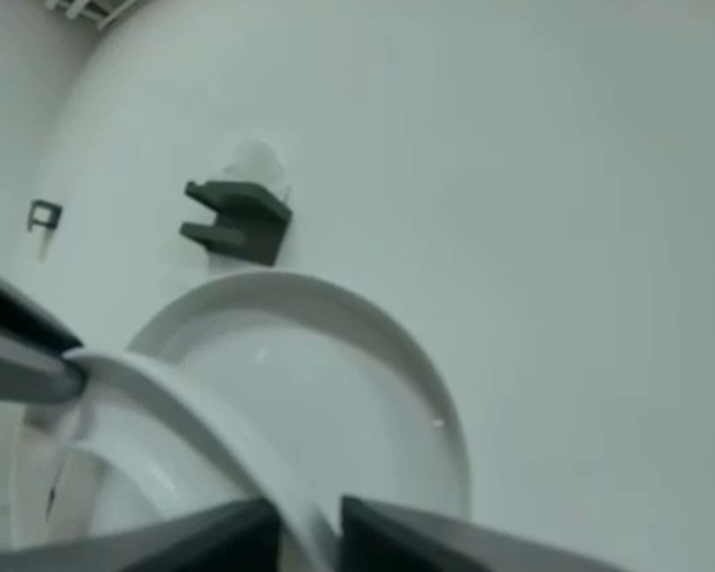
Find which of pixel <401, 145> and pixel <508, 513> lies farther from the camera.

pixel <401, 145>

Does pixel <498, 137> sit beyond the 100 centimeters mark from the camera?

no

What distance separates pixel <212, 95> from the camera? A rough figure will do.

65 centimeters

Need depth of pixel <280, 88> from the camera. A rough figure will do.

58 centimeters

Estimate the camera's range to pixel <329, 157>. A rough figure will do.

49 centimeters

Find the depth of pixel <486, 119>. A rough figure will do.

43 centimeters

